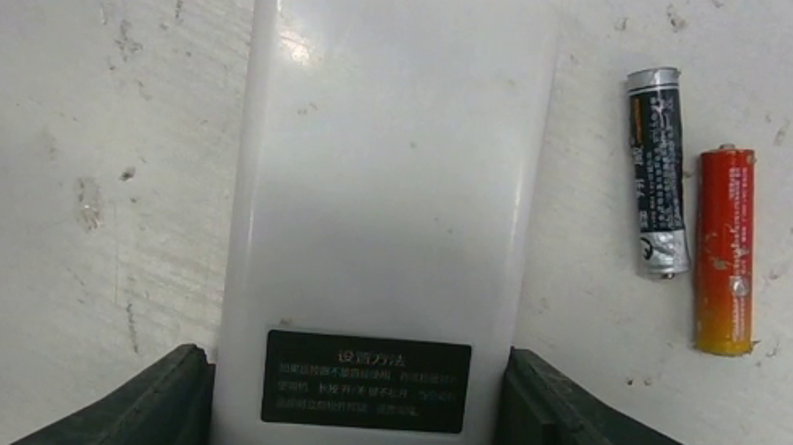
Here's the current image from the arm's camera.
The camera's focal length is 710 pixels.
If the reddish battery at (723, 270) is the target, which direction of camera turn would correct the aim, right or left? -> right
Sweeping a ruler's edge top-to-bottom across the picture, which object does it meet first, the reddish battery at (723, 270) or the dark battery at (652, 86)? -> the dark battery
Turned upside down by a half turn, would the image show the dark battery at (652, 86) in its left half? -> yes
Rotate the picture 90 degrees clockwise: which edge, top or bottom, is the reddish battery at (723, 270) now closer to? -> bottom
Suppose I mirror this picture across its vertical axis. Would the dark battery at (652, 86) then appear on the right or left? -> left
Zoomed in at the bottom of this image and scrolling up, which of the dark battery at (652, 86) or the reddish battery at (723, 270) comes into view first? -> the reddish battery
